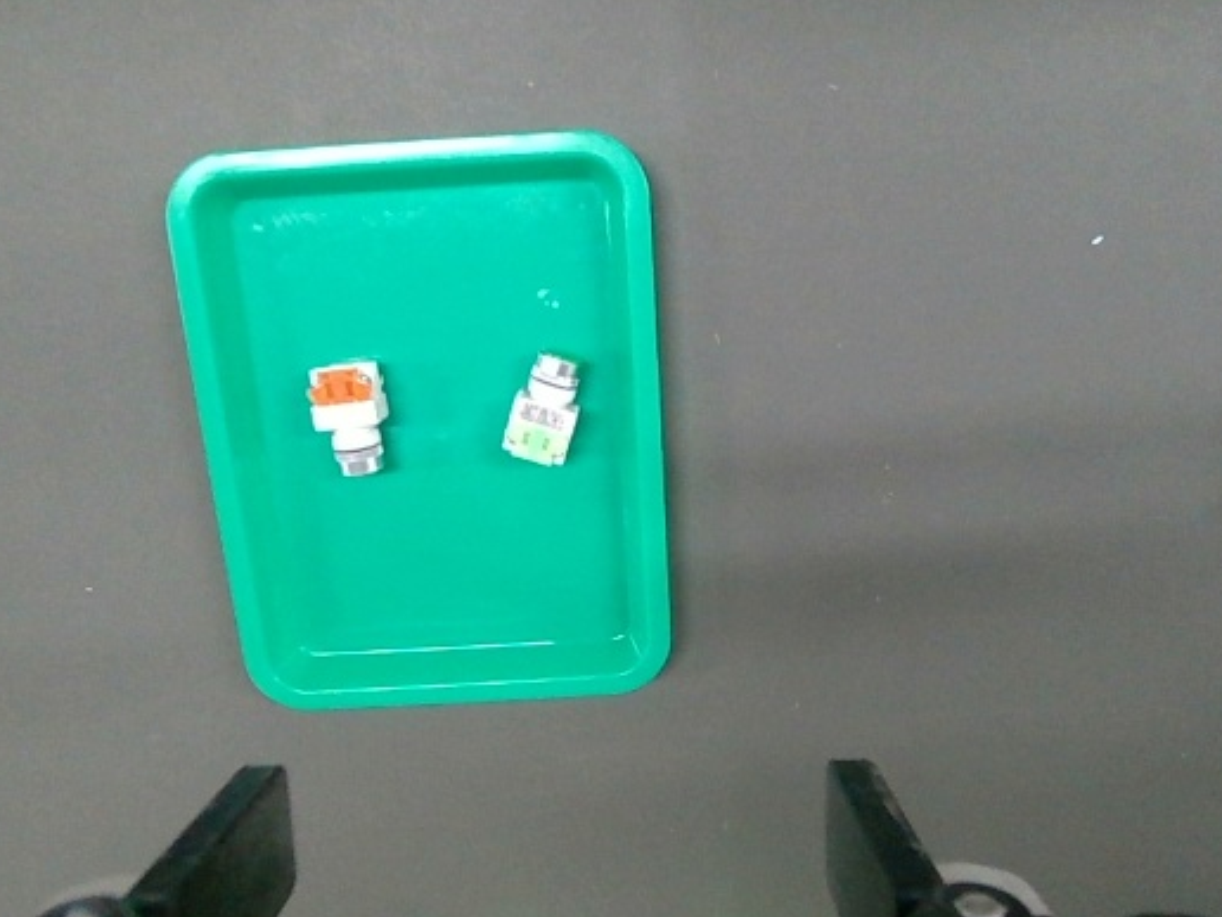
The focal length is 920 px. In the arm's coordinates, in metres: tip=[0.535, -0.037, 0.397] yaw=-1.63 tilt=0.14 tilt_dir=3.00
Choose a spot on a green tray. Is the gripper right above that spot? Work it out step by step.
Green tray: at (467, 572)
Spot straight below the gripper: (609, 431)
Offset right in the picture ≈ -0.092 m
Offset up in the picture ≈ -0.089 m
Picture right, in the arm's axes = (cos(yaw), sin(yaw)) = (cos(-1.63), sin(-1.63)) = (-0.059, -0.998)
Picture up, in the arm's axes = (-sin(yaw), cos(yaw)) = (0.998, -0.059)
Move = offset right · picture right + offset up · picture up = -0.092 · (-0.059, -0.998) + (-0.089) · (0.998, -0.059) = (-0.083, 0.097) m
Goal = tip + move = (0.535, -0.037) + (-0.083, 0.097) = (0.452, 0.060) m
Distance to move = √((-0.083)² + 0.097²) = 0.128 m
Lined up (within 0.02 m)? 0.128 ≥ 0.02, so no
